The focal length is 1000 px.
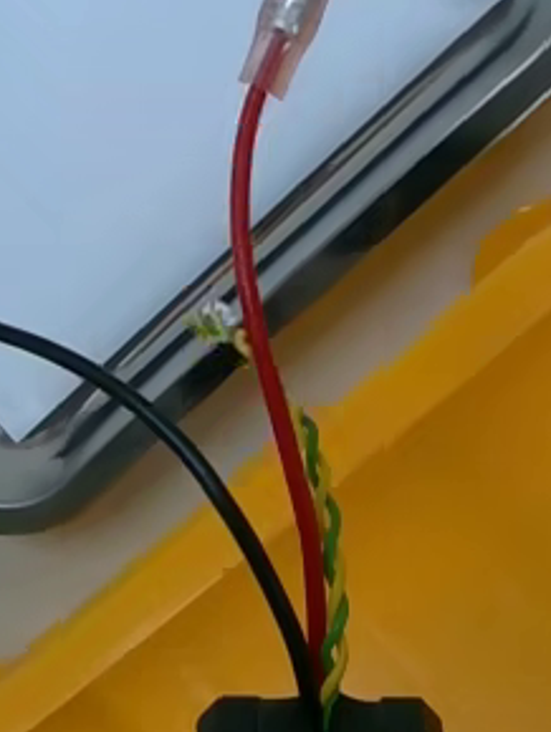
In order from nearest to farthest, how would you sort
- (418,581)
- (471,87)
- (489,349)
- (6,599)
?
(489,349) < (471,87) < (418,581) < (6,599)

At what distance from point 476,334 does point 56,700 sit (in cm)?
15.3

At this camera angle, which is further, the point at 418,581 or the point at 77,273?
the point at 418,581

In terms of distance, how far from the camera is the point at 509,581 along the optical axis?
0.329m

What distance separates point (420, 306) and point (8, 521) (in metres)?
0.139

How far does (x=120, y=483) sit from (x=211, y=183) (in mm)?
105

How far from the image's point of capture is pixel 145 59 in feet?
0.928

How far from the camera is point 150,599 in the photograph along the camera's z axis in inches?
10.63

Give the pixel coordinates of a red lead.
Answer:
(243, 200)

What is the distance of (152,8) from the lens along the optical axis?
27.8cm

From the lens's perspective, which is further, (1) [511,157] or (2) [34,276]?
(2) [34,276]

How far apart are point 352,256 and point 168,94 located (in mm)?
74

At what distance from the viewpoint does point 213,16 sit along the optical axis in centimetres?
27.6

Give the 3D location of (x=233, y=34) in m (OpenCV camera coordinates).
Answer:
(-0.012, -0.095, 0.278)

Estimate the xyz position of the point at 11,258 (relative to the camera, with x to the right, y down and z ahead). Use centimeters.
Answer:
(-8.1, -3.4, 30.9)

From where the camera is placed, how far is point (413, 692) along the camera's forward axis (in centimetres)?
34.7

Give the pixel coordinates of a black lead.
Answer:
(180, 440)

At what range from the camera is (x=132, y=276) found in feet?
1.006

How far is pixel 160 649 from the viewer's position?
0.353m
